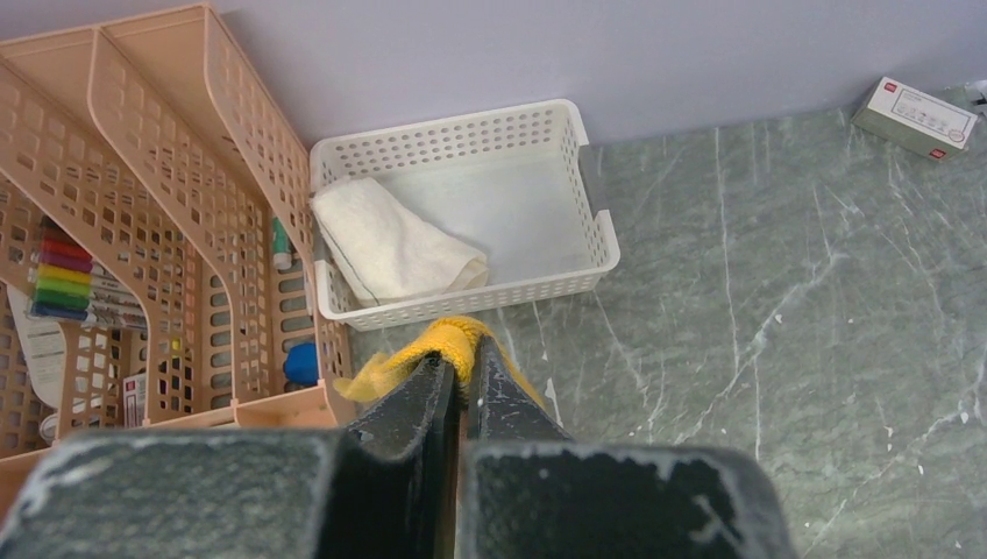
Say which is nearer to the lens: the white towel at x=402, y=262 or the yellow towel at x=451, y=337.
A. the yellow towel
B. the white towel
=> A
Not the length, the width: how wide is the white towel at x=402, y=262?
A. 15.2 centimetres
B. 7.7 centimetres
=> A
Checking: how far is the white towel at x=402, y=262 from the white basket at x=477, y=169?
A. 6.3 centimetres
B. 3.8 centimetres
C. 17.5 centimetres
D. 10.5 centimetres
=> C
